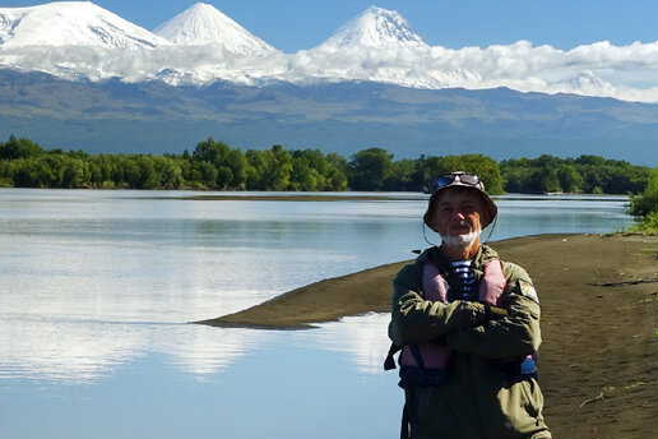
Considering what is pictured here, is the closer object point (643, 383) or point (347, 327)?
point (643, 383)

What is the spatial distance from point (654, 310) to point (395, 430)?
20.9ft

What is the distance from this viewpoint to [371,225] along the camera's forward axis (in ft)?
232

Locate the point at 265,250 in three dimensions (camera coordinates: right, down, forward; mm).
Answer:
(-2498, 1241, 47457)

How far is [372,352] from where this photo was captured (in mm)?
21644

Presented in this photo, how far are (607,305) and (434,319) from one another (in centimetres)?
1715

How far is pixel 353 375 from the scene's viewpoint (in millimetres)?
19185

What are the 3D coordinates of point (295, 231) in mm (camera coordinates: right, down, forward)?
(-1782, 646, 63005)

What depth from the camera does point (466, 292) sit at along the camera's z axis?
5.51 metres

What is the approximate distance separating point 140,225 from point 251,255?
24.9 meters

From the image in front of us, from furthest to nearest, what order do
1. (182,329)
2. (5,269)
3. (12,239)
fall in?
(12,239) → (5,269) → (182,329)

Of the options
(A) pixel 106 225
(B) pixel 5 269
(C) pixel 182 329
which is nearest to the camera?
(C) pixel 182 329

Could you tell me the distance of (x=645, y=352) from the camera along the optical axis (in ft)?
52.3

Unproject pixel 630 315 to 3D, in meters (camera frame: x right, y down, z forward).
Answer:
(4.90, 1.58, 20.00)

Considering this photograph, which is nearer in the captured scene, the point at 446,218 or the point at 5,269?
the point at 446,218

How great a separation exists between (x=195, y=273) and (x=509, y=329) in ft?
104

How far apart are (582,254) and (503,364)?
1073 inches

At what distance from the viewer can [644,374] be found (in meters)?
14.4

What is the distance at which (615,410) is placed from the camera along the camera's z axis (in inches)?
502

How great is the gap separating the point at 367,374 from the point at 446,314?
14150 mm

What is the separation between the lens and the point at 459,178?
554 cm

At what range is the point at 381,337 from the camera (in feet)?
77.5

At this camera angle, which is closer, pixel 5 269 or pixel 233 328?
pixel 233 328
